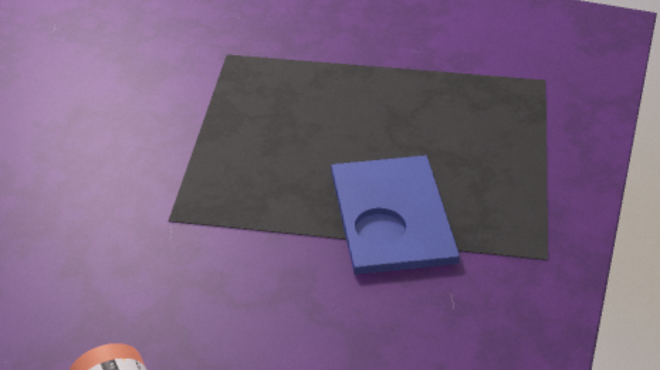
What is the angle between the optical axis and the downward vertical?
48 deg
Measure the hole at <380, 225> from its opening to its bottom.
0.8 centimeters
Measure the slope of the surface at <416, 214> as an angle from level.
0 deg
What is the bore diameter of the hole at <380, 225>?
4.4 centimeters
